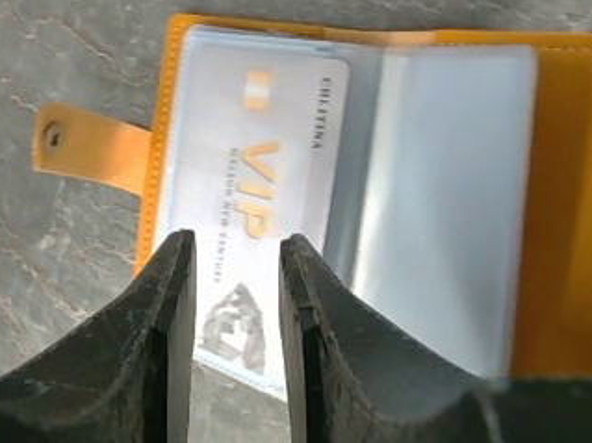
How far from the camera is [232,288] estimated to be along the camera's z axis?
0.204 m

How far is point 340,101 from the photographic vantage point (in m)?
0.180

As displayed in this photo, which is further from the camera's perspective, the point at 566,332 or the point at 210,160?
the point at 210,160

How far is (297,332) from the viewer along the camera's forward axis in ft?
0.338

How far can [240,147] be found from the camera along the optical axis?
0.199 meters

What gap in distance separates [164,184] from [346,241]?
0.067 m

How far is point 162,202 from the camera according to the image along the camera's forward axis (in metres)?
0.220

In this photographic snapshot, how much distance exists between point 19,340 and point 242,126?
0.151 metres

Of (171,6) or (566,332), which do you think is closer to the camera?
(566,332)

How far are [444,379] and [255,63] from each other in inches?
5.18

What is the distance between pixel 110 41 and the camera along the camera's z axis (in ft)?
0.811

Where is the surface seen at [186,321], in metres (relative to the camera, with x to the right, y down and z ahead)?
(-0.019, 0.017, 0.124)

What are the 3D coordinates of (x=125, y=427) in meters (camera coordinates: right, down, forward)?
(-0.015, 0.018, 0.063)

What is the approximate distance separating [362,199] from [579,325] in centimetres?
6.4

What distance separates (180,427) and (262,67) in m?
0.107

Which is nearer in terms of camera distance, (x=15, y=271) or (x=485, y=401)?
(x=485, y=401)

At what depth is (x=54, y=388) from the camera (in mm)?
74

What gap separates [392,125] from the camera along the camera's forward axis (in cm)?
16.9

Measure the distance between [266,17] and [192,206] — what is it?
2.33 inches

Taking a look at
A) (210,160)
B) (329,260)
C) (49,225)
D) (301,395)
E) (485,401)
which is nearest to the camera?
(485,401)

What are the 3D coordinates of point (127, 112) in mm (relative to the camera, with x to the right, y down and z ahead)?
(-58, -37, 244)

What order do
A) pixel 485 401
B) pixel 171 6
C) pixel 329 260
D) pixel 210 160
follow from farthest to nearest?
pixel 171 6, pixel 210 160, pixel 329 260, pixel 485 401

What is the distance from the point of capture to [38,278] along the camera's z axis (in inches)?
10.95
